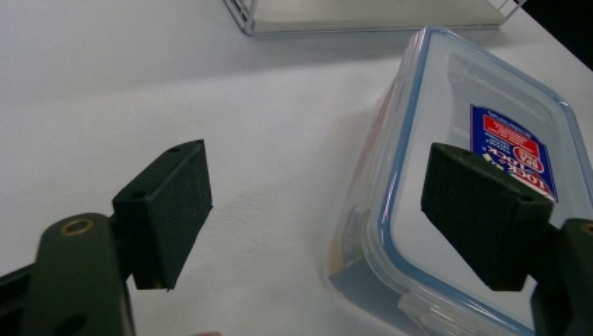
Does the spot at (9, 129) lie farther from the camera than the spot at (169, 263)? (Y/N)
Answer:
Y.
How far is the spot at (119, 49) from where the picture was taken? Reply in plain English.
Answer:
From the viewpoint of this photo, the spot at (119, 49) is 8.0 inches away.
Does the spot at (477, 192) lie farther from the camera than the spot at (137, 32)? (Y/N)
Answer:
N.
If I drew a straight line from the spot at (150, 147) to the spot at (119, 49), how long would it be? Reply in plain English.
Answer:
The vector from the spot at (150, 147) to the spot at (119, 49) has a length of 3.2 inches.
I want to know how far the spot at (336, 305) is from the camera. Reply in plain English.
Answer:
Looking through the camera, the spot at (336, 305) is about 6.3 inches away.
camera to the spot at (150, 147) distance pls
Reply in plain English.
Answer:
The camera depth at the spot at (150, 147) is 6.9 inches.
